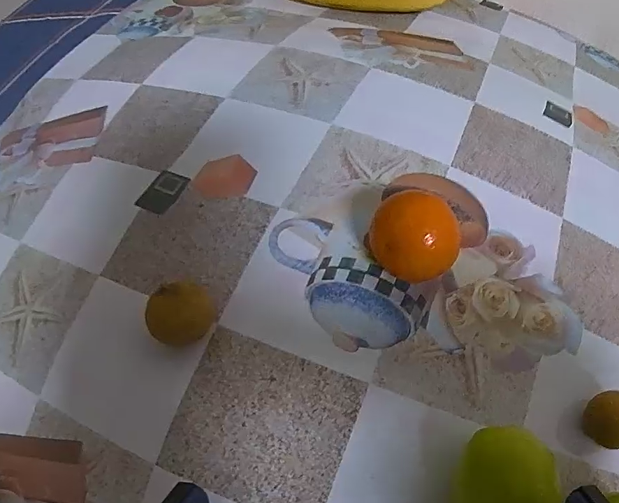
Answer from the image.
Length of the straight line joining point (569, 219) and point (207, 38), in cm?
approximately 26.5 centimeters
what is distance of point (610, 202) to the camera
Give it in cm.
approximately 20.8 centimeters
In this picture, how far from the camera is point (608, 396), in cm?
approximately 13.4 centimeters
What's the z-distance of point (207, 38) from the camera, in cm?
approximately 28.2 centimeters
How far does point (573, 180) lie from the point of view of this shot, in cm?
approximately 21.4 centimeters
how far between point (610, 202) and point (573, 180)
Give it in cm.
approximately 2.7 centimeters
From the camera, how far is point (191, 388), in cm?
approximately 15.7 centimeters
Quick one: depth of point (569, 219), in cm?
approximately 20.0 centimeters
